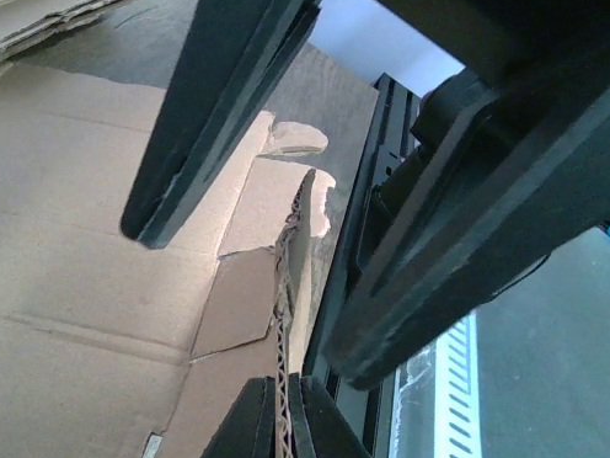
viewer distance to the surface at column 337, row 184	43.2cm
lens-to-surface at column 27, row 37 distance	29.2cm
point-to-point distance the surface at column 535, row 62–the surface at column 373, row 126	46.5cm
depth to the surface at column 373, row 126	54.7cm
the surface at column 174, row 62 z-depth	41.8cm
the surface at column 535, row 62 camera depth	9.1cm
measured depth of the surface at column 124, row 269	25.5cm
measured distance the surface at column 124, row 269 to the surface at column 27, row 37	16.6cm
